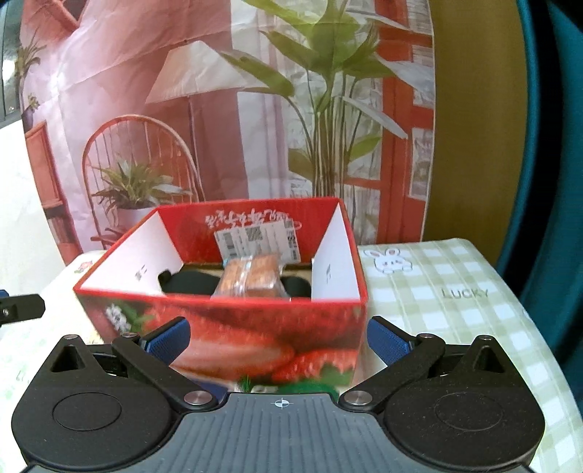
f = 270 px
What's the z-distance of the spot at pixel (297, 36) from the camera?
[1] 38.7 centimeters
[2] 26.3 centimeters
1
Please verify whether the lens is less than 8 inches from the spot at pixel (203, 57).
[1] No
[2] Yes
1
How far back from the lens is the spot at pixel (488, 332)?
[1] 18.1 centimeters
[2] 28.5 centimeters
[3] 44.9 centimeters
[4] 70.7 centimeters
2
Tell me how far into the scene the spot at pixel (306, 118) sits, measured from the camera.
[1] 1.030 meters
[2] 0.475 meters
2
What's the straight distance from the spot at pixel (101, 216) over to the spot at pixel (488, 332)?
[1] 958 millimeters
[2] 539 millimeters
1
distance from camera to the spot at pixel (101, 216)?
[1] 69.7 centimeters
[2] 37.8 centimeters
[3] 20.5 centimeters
1
